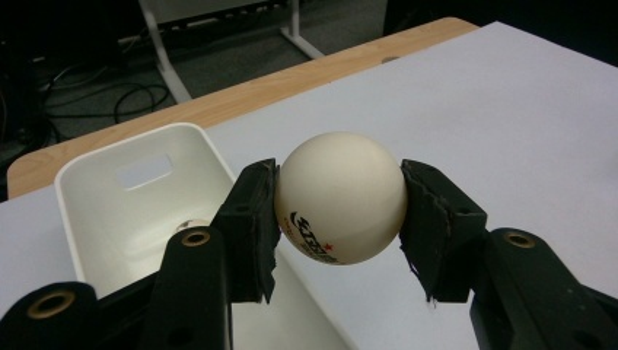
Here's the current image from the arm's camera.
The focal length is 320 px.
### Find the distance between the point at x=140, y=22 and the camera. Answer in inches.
67.7 in

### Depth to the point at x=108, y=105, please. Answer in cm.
148.4 cm

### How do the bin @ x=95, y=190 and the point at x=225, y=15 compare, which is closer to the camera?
the bin @ x=95, y=190

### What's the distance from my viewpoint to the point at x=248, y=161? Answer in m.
0.345 m

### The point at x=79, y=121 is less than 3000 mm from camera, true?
yes

